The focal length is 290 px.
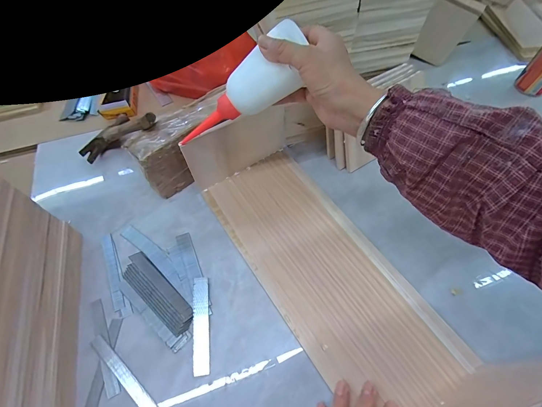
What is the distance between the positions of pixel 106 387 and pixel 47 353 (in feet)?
0.245

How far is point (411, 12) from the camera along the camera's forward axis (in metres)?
0.375

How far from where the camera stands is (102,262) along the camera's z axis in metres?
0.400

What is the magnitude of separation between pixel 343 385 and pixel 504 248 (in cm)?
20.7

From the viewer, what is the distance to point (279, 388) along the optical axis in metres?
0.320

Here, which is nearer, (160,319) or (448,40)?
(160,319)

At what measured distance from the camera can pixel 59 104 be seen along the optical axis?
1.836ft

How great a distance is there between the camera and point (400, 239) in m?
0.401

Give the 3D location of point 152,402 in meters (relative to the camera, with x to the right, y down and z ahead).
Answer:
(-0.131, 0.220, 0.317)

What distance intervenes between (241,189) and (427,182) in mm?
268

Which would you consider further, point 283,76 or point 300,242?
point 300,242

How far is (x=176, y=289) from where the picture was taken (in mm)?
373

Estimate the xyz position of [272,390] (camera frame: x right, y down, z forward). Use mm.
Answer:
(2, 207, 319)

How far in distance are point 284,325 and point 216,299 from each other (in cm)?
9.3

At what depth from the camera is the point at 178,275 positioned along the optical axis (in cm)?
38.4

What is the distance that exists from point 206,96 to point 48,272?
30.2 cm

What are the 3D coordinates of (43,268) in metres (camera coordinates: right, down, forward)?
(-0.262, 0.074, 0.331)

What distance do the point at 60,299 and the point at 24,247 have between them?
75mm

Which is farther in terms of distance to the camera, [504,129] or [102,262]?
[102,262]

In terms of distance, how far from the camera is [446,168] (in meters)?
0.234

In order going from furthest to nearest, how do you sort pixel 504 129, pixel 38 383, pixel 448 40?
1. pixel 448 40
2. pixel 38 383
3. pixel 504 129

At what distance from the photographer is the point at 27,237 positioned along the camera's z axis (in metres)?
0.320

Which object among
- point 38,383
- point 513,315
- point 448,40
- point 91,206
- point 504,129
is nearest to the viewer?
point 504,129
